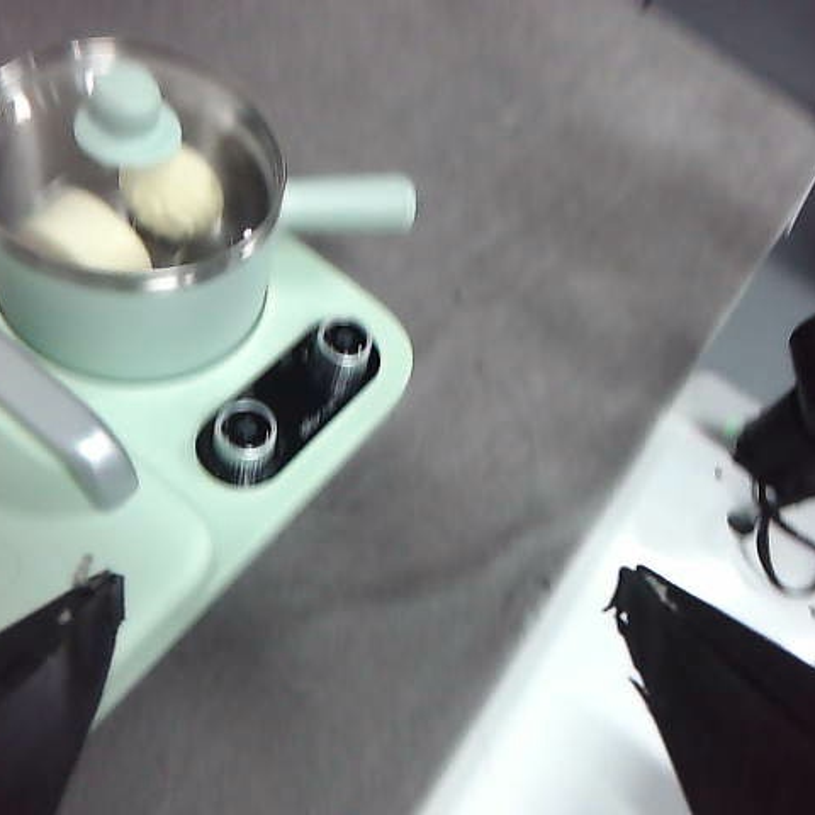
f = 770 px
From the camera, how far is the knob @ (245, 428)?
16.0 inches
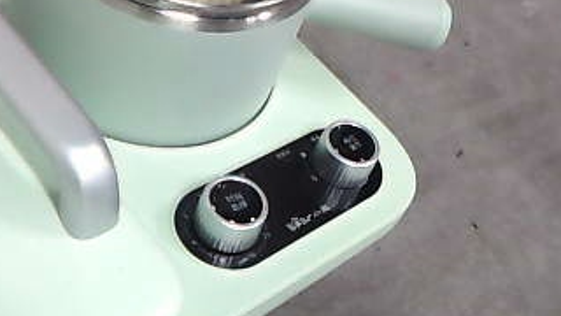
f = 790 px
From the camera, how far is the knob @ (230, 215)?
14.7 inches
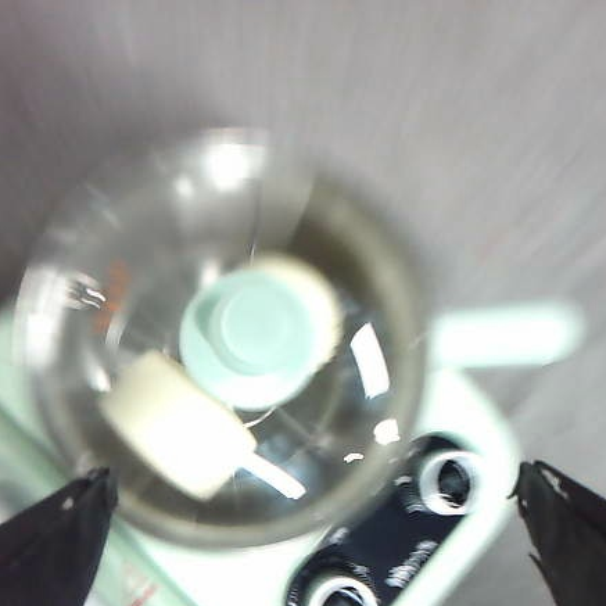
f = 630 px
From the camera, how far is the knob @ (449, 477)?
12.7 inches
